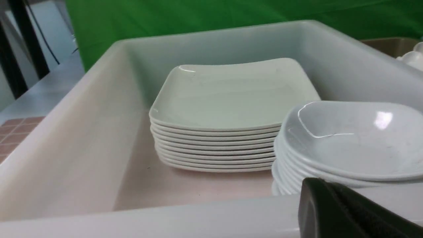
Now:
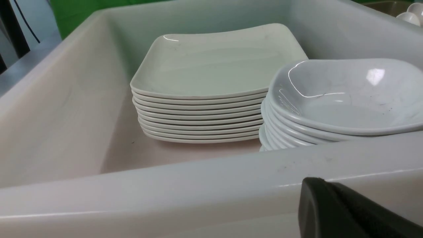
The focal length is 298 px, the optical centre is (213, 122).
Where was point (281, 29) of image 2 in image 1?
[291, 65]
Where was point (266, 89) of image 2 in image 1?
[278, 125]
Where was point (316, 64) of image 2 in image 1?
[325, 105]
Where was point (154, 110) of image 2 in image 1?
[170, 140]
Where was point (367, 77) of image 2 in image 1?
[375, 121]
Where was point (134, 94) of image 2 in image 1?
[152, 123]
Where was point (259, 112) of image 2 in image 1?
[272, 147]
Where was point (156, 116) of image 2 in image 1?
[172, 145]
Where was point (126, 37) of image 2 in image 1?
[144, 65]
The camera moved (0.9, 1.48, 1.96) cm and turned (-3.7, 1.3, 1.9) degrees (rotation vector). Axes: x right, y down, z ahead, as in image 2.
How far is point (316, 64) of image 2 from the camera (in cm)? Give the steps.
Same point in image 1: (325, 105)
Lens distortion: small
Corrected for the turn = (325, 105) rotated by (3.7, -1.3, -1.9) degrees = (317, 82)
Disparity in y = 82 − 64 = 18 px
Pixels from centre = 82 − 122 = -40 px
Depth = (focal length × move down − pixels from centre × move ahead) ÷ disparity = (298 × 1.48 − (-40) × 1.96) ÷ 18 = (441.04 − (-78.4)) ÷ 18 = 519.44 ÷ 18 = 28.9 cm
